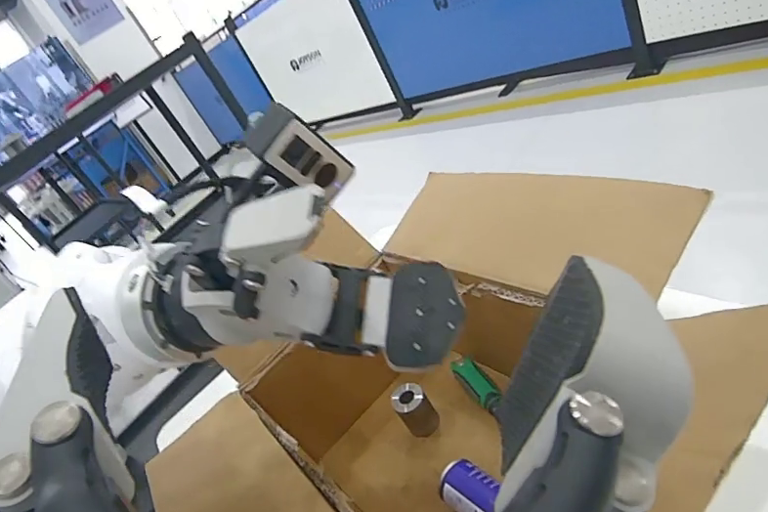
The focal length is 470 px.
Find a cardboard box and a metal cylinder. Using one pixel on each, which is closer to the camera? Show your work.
Cardboard box: pixel (507, 234), depth ≈ 44.1 cm
Metal cylinder: pixel (415, 410), depth ≈ 50.0 cm
Depths: 44.1 < 50.0
Closer: cardboard box
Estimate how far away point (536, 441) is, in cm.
7.7
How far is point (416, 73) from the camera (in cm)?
311.9
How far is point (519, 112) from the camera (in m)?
2.445
